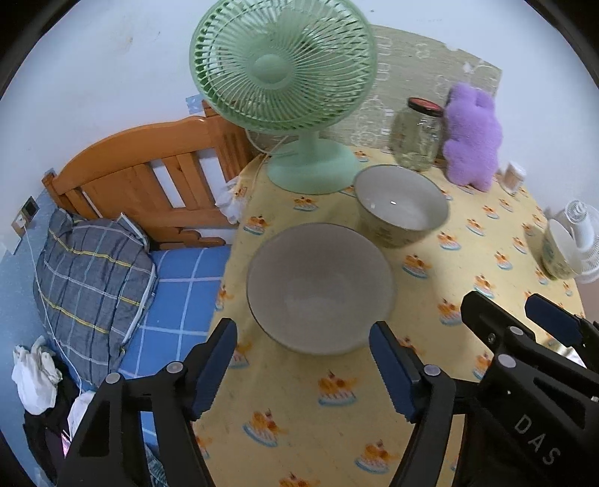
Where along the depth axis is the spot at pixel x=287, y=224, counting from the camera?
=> 0.317 metres
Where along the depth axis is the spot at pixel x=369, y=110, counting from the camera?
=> 0.381 metres
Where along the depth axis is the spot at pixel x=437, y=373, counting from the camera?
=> 0.068 metres
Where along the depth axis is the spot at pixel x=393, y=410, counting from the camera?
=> 0.180 metres
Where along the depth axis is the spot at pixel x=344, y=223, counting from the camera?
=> 0.317 metres
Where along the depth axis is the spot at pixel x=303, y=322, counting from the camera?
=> 0.202 metres
